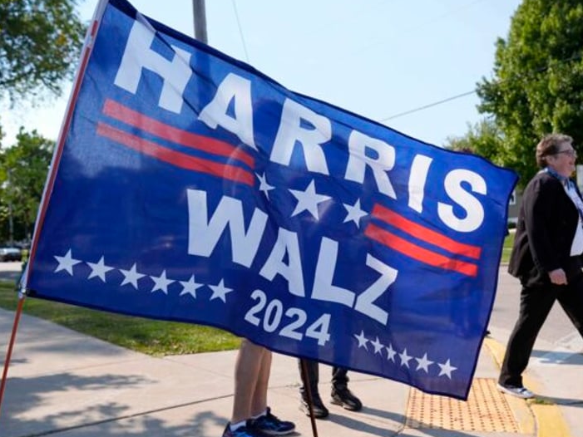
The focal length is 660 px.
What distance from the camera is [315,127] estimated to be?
3.62m

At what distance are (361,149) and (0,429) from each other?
109 inches

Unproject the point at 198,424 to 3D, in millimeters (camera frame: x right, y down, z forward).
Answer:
(-587, 1305, 4178)

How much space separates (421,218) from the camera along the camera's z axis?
12.1 ft

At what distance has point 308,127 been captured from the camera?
361 centimetres

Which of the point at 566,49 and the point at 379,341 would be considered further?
the point at 566,49

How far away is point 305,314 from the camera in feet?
11.1

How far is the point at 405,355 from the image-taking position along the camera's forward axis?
140 inches

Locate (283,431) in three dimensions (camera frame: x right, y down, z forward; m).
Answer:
(-0.05, 1.29, 3.98)

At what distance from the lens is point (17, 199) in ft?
208

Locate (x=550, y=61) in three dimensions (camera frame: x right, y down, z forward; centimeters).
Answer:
(1234, -748, 3098)

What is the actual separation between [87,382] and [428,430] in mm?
2702

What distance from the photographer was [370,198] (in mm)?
3636

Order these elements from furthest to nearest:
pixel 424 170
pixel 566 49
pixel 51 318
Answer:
pixel 566 49
pixel 51 318
pixel 424 170

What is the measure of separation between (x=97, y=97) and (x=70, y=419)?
7.43 feet

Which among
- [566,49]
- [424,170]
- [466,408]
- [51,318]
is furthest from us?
[566,49]

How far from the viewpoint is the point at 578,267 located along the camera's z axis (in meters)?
4.75

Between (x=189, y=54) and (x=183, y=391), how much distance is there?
2694 mm

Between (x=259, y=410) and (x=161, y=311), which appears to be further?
(x=259, y=410)

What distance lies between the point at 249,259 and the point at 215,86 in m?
0.91

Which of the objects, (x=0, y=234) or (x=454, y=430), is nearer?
(x=454, y=430)

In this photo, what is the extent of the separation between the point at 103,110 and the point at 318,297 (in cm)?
141

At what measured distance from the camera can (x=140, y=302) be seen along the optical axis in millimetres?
3106
